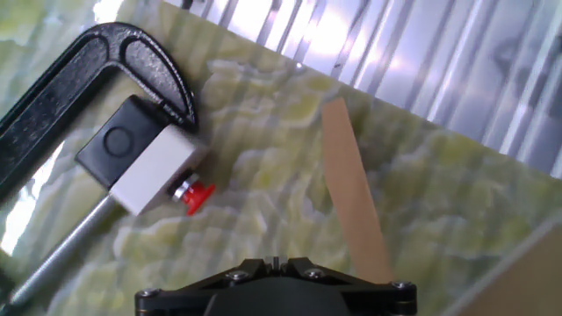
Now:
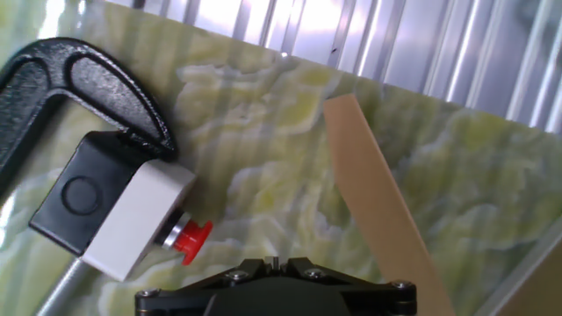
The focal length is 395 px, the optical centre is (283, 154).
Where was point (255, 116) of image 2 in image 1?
[265, 108]
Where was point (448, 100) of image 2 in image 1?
[429, 120]
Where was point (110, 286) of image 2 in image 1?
[126, 230]
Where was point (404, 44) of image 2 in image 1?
[395, 70]
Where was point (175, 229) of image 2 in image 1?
[184, 184]
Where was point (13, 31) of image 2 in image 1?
[88, 12]
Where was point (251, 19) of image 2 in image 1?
[272, 31]
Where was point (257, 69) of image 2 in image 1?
[272, 70]
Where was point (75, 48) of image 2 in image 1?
[132, 32]
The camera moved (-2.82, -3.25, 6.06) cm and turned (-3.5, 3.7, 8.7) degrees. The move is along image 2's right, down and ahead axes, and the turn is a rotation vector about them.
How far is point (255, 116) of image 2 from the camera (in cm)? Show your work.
In image 1: (265, 108)
Lens distortion: small
Corrected for the turn = (265, 108) rotated by (3.5, -3.7, -8.7) degrees = (230, 88)
Disparity in y = 88 - 116 = -28 px
Pixels from centre = 88 - 154 = -66 px
Depth = (focal length * move down - pixels from centre * move ahead) / disparity = (395 * (-3.25) - (-66) * 6.06) / (-28) = (-1283.75 - (-399.96)) / (-28) = -883.79 / (-28) = 31.6 cm
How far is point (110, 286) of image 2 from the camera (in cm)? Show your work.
In image 1: (126, 230)
Lens distortion: small
Corrected for the turn = (126, 230) rotated by (3.5, -3.7, -8.7) degrees = (110, 232)
Disparity in y = 232 - 286 = -54 px
Pixels from centre = 232 - 154 = 78 px
Depth = (focal length * move down - pixels from centre * move ahead) / disparity = (395 * (-3.25) - 78 * 6.06) / (-54) = (-1283.75 - 472.68) / (-54) = -1756.43 / (-54) = 32.5 cm
